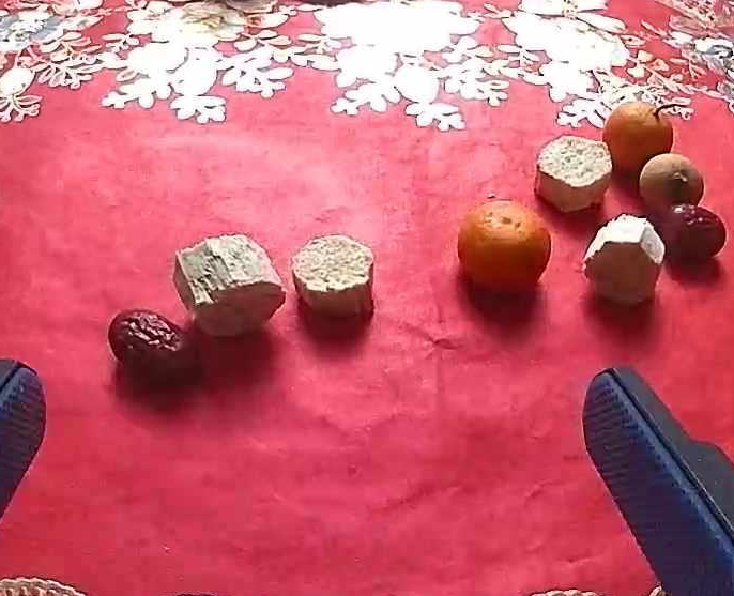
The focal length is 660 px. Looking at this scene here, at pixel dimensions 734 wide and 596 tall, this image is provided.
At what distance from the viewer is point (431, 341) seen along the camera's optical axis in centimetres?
21.4

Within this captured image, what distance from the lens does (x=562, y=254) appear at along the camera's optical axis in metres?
0.243

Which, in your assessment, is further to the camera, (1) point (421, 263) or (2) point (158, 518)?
(1) point (421, 263)

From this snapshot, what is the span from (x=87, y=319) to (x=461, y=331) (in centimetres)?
12.4

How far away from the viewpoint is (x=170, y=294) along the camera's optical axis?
0.713 ft

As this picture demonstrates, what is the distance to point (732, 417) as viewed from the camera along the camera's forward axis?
0.200 m

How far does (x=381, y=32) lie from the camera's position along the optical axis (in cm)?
33.0

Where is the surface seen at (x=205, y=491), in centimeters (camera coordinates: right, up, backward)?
(-4.4, -5.5, -17.5)

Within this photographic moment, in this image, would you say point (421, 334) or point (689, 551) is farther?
point (421, 334)

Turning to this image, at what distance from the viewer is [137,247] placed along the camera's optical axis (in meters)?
0.228

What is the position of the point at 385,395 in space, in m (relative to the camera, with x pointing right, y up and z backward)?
(0.006, -0.030, -0.200)

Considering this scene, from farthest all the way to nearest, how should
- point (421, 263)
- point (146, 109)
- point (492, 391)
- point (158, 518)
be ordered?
point (146, 109) → point (421, 263) → point (492, 391) → point (158, 518)

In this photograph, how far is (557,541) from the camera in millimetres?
173

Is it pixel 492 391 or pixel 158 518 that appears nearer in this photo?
pixel 158 518

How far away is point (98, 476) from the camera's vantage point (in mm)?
174

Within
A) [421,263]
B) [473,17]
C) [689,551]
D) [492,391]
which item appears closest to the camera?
[689,551]

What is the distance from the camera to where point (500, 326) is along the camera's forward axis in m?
0.220

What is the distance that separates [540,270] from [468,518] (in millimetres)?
87

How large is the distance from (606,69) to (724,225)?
0.120 m

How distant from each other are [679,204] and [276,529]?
191 millimetres

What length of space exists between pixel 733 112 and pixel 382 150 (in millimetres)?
205

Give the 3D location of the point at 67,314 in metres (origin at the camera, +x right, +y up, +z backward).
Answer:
(-0.100, -0.008, -0.207)

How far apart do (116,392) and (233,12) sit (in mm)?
238
